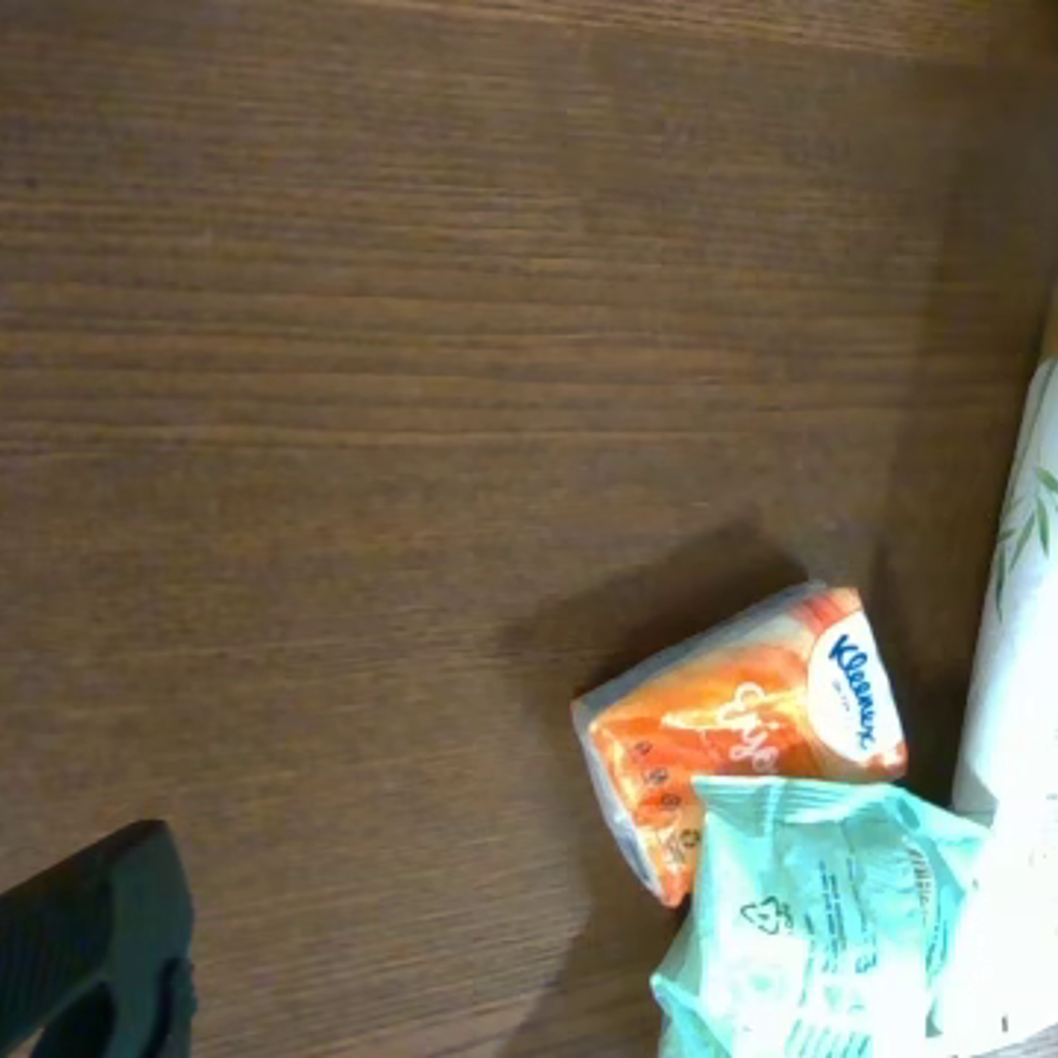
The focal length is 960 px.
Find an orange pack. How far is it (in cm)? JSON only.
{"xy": [762, 700], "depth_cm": 22.6}
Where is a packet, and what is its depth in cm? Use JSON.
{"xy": [809, 956], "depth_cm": 21.3}
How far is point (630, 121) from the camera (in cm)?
24.7
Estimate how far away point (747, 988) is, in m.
0.21
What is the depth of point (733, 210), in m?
0.26
